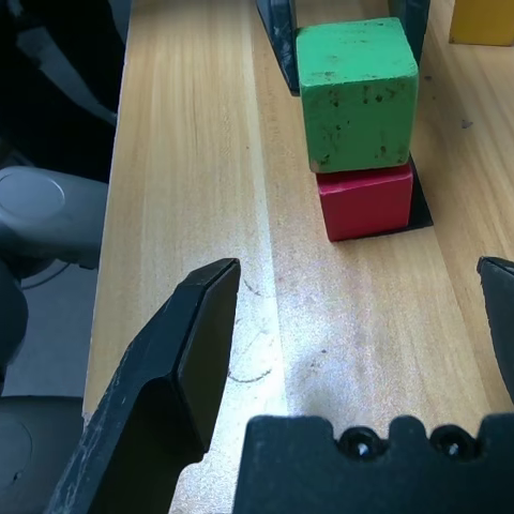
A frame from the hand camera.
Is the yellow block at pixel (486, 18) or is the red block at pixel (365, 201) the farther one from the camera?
The yellow block.
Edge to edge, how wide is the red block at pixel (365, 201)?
About 38 millimeters across.
